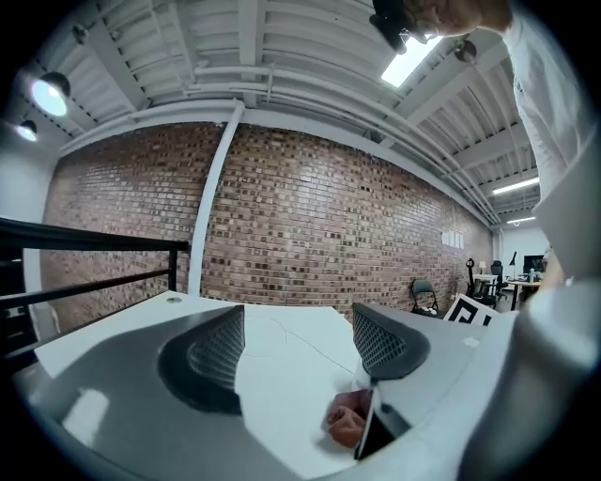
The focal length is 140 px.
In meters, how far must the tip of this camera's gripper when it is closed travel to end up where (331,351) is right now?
0.349

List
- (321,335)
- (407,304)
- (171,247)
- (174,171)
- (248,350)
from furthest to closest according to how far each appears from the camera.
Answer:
(407,304) > (174,171) > (171,247) > (321,335) > (248,350)

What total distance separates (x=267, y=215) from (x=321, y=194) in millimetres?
580

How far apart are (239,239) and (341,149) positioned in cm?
149.4

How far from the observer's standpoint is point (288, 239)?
4.229ft

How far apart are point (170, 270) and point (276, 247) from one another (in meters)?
0.903

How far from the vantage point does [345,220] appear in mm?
1422

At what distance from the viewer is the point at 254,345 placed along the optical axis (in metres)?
0.319

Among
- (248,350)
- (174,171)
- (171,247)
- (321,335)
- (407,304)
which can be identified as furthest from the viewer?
(407,304)

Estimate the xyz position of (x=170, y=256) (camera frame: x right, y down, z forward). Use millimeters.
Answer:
(-1007, 156, 878)

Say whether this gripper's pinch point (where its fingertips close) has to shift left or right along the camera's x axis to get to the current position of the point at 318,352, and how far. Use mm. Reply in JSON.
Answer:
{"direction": "right", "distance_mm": 44}

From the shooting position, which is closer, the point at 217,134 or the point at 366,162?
the point at 217,134

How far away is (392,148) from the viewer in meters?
1.693

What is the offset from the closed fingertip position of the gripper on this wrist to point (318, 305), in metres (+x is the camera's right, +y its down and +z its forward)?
(0.178, 0.623, 1.178)

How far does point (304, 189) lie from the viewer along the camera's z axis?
136.2 centimetres

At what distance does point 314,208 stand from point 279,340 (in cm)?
118.0

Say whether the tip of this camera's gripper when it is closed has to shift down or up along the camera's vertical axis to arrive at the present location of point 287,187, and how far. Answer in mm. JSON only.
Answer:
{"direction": "up", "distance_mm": 525}

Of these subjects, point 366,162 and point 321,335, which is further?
point 366,162

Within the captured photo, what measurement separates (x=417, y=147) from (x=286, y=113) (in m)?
1.840

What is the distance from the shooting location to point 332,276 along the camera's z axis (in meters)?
1.342

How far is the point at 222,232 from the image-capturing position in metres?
1.173

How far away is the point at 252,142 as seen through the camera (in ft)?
4.241

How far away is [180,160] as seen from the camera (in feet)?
3.672

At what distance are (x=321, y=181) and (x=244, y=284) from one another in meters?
1.242

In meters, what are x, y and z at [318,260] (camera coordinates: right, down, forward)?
(0.182, 0.234, 1.329)

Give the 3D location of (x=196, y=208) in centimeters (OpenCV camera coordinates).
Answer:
(-95.5, -26.0, 113.9)

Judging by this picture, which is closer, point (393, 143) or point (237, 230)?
point (237, 230)
